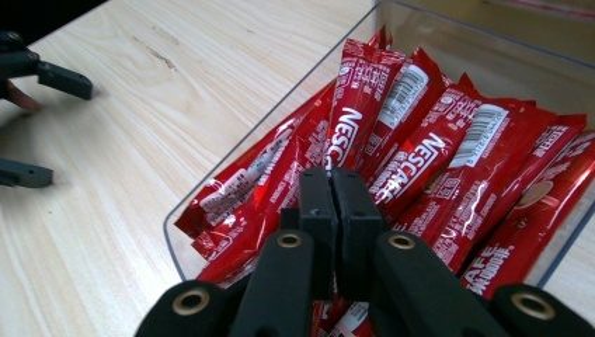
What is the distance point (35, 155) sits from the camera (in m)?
0.27

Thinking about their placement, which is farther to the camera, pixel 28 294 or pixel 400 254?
pixel 28 294

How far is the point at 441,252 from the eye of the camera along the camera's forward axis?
0.337 feet

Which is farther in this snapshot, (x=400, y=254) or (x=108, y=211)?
(x=108, y=211)

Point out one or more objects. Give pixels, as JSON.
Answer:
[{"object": "clear plastic bin", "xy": [483, 42]}]

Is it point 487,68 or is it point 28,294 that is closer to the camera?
point 487,68

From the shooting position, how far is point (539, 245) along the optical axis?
0.10 metres

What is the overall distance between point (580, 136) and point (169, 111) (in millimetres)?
267

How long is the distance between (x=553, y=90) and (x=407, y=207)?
84 mm

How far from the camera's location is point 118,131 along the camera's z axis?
10.30 inches

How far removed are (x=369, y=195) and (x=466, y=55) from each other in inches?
4.32

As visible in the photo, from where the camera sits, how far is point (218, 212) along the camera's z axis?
13.6 centimetres

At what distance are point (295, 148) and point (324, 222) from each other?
60 millimetres

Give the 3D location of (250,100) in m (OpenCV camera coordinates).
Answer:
(-0.038, -0.057, 0.253)

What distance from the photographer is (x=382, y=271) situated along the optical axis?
0.07 metres

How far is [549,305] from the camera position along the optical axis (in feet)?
0.17

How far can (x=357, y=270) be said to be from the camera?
0.08 m

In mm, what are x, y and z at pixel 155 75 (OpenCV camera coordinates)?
(-137, -91, 294)
